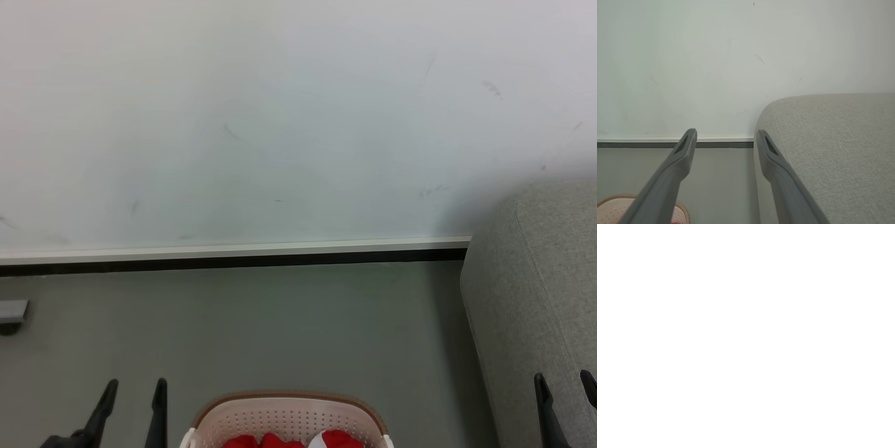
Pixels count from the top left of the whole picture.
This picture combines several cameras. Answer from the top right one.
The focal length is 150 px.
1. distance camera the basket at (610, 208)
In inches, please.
~14.3 inches
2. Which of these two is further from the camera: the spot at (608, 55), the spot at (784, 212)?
the spot at (608, 55)
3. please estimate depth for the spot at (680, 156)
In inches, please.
~3.0 inches
